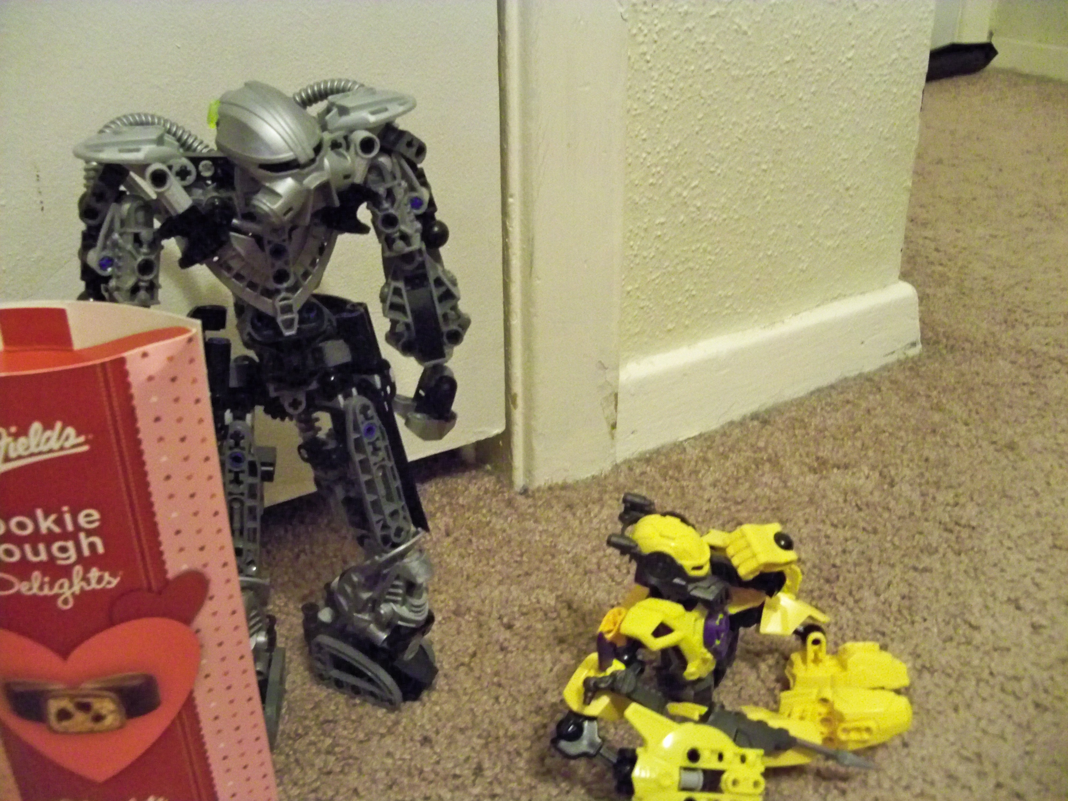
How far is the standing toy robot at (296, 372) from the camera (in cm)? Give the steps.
Endpoints: (238, 87), (393, 707)
Physical size ~ 21.0 cm
Size in pixels = sqrt((393 - 238)**2 + (707 - 87)**2) = 639 px
Focal length ~ 1080 px
Depth = focal length * physical size / size in pixels = 1080 * 21.0 / 639 = 35.5 cm
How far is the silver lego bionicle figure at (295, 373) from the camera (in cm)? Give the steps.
Endpoints: (228, 90), (390, 706)
Physical size ~ 20.9 cm
Size in pixels = sqrt((390 - 228)**2 + (706 - 90)**2) = 637 px
Depth = focal length * physical size / size in pixels = 1080 * 20.9 / 637 = 35.4 cm
